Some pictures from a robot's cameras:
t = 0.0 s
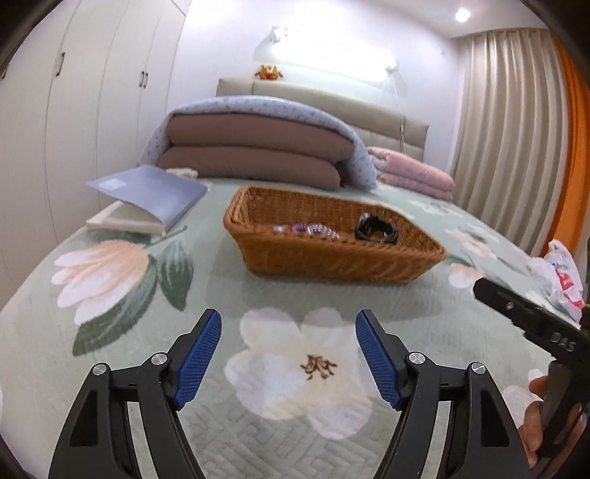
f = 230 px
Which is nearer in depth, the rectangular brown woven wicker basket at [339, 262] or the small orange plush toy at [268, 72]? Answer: The rectangular brown woven wicker basket
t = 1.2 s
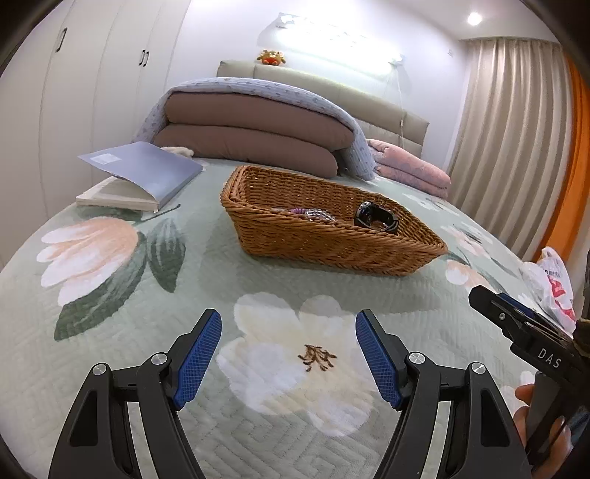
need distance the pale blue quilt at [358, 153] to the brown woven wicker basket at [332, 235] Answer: 674mm
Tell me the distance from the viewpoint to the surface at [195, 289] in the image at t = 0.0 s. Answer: 222mm
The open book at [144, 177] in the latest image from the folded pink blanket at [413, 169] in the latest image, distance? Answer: 1466mm
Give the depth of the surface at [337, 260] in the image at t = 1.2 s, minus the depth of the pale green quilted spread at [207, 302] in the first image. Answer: 49mm
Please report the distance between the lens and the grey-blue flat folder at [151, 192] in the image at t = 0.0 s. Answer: 350mm
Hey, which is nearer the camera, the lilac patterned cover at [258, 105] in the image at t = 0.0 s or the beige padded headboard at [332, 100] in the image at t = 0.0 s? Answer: The lilac patterned cover
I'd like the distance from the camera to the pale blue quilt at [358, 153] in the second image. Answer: 754mm
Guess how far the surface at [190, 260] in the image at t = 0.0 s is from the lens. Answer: 264mm
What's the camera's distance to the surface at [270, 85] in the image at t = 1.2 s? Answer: 571mm
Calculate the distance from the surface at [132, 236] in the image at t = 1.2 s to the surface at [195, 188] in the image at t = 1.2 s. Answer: 199mm
